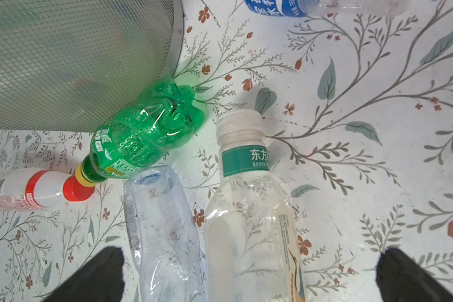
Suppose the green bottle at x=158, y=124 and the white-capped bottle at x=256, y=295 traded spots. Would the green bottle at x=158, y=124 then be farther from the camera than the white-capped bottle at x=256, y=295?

No.

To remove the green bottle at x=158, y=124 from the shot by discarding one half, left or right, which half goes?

Left.

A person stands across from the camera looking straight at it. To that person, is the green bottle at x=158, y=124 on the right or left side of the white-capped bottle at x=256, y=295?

Right.

